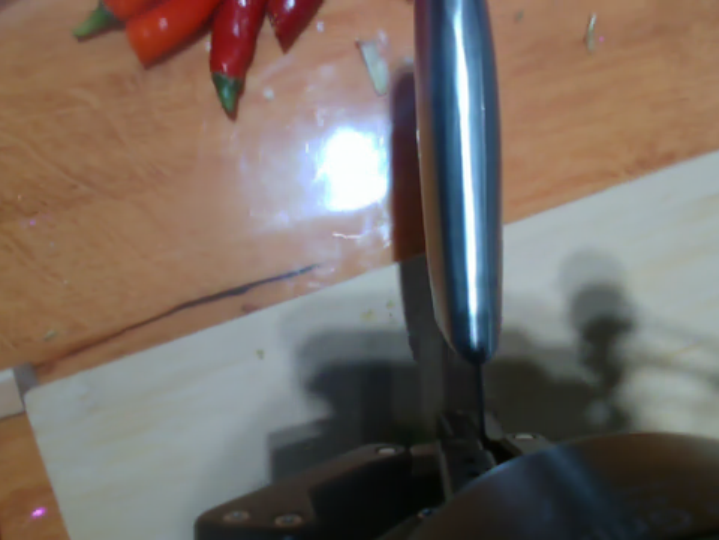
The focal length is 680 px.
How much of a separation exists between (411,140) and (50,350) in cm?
18.5

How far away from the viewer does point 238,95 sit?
299 mm

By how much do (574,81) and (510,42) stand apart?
0.033 meters

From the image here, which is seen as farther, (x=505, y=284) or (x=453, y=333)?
(x=505, y=284)

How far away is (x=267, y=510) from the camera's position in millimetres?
110

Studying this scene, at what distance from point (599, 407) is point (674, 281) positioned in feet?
0.205

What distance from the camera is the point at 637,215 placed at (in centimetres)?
29.0

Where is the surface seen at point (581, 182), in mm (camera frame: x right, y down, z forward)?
(99, -39, 304)

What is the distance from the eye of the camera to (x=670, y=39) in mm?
303

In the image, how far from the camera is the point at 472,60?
0.573 feet

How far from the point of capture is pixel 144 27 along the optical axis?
0.282m

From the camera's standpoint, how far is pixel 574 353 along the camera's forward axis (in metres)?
0.291

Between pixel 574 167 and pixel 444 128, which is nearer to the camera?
pixel 444 128

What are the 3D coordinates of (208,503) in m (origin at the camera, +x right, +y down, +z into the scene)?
(-0.064, 0.098, 0.286)

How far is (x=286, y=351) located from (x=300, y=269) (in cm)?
3.8

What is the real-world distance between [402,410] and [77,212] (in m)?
0.166

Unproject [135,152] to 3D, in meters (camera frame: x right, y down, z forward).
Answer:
(-0.099, -0.052, 0.298)

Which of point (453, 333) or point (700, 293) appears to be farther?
point (700, 293)

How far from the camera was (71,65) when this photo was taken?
0.296m

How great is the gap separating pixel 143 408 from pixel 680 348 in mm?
230

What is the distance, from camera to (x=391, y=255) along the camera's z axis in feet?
0.991
